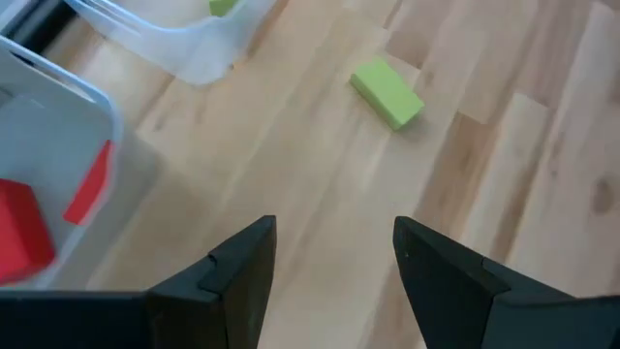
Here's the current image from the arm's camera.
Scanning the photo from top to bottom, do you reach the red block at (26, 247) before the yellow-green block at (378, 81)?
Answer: No.
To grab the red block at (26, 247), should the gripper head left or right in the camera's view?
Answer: Left.
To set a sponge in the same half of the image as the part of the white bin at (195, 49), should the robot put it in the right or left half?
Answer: Left.
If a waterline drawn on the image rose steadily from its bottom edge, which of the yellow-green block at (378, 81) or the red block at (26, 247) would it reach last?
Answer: The yellow-green block.
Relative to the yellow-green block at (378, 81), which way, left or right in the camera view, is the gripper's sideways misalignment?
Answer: Left.
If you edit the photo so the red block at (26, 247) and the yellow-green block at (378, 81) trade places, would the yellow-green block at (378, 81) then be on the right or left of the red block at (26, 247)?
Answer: Left.
